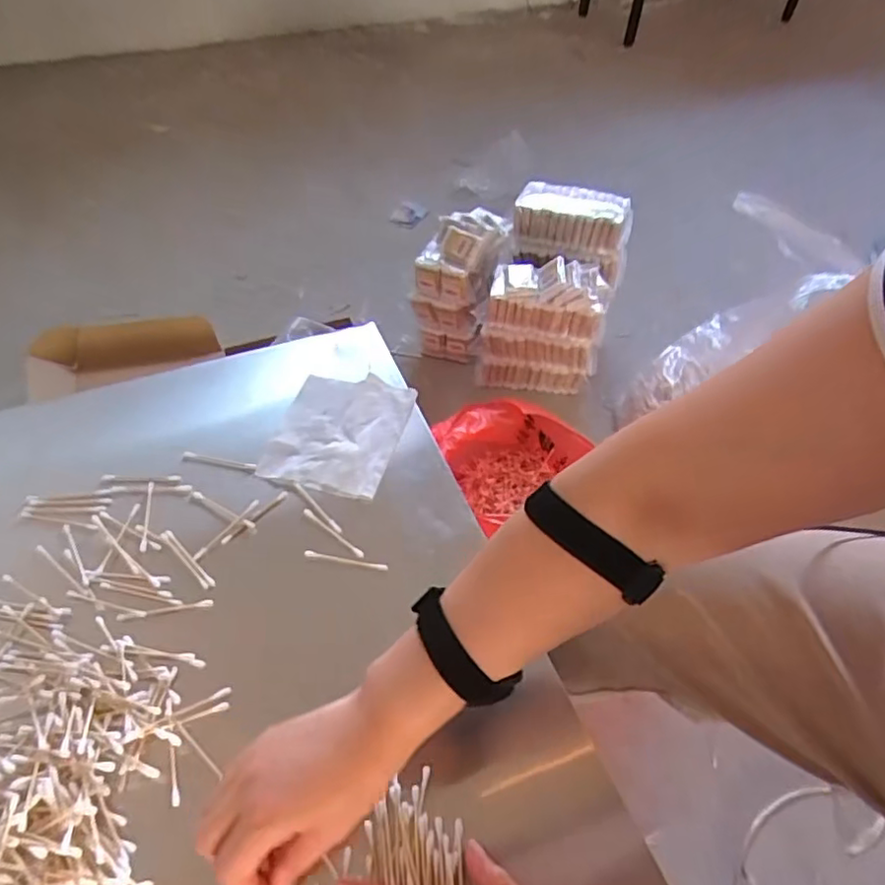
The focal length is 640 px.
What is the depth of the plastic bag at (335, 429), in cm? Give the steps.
Endpoints: (371, 373), (321, 491)
Real size ≈ 13.0 cm
Apparent size = √((371 - 321)² + (491 - 373)²) = 128 px
Distance = focal length · real size / apparent size = 640 · 13.0 / 128 = 65.0 cm
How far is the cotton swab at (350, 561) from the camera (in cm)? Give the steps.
Endpoints: (303, 554), (388, 569)
Real size ≈ 7.4 cm
Apparent size = √((388 - 303)² + (569 - 554)²) = 86 px
Distance = focal length · real size / apparent size = 640 · 7.4 / 86 = 55.1 cm
